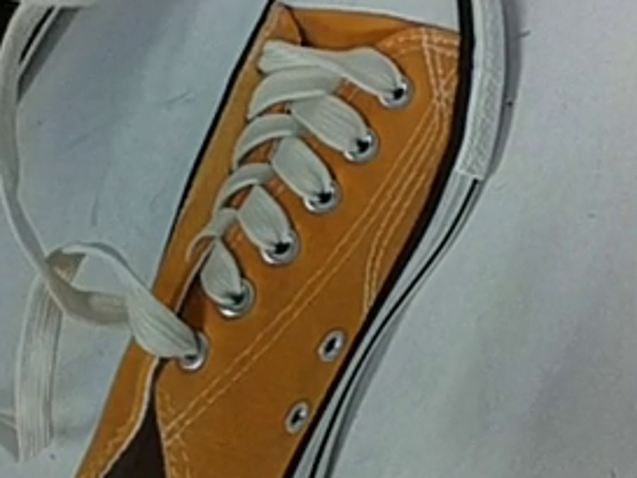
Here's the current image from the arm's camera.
the spot at pixel (x=577, y=78) distance from viewpoint (centimetres): 23.1
the spot at pixel (x=267, y=332) distance from viewpoint (centimetres): 18.9
the spot at pixel (x=425, y=47) distance from viewpoint (centimetres): 20.7
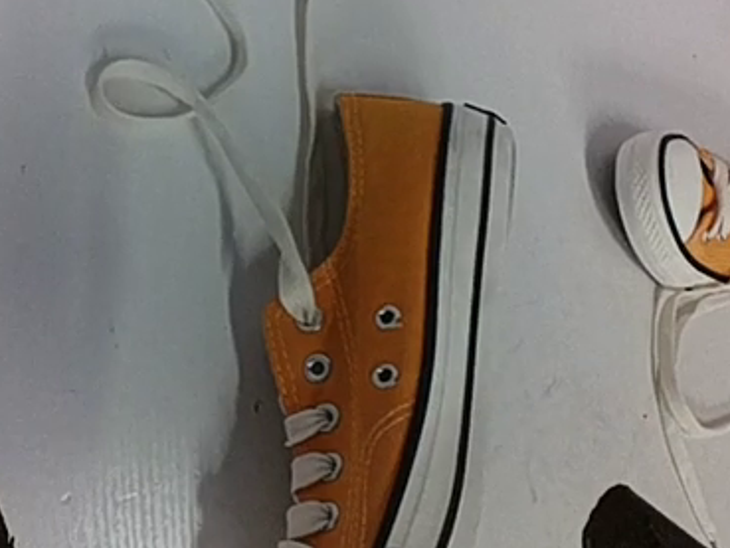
the spot at pixel (x=452, y=513) distance from viewpoint (centimetres): 19.4
the spot at pixel (x=301, y=426) distance from viewpoint (centimetres): 22.3
the spot at pixel (x=68, y=414) distance from viewpoint (centimetres): 21.4
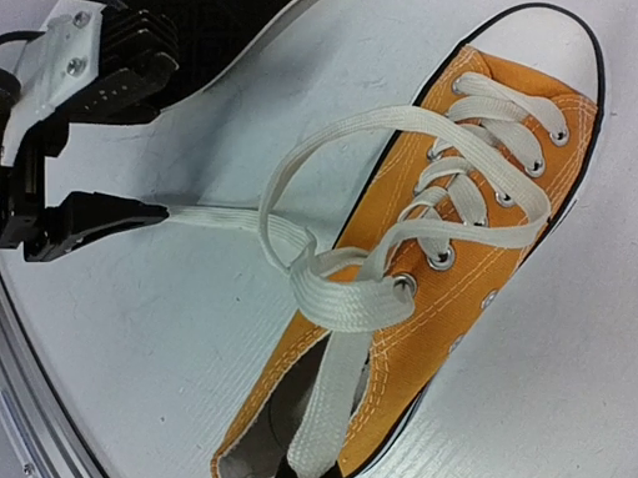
the spot at pixel (x=70, y=447) distance from viewpoint (centimetres): 26.6
the spot at pixel (x=204, y=145) distance from viewpoint (centimetres): 26.9
the spot at pixel (x=496, y=351) distance from viewpoint (centimetres): 17.7
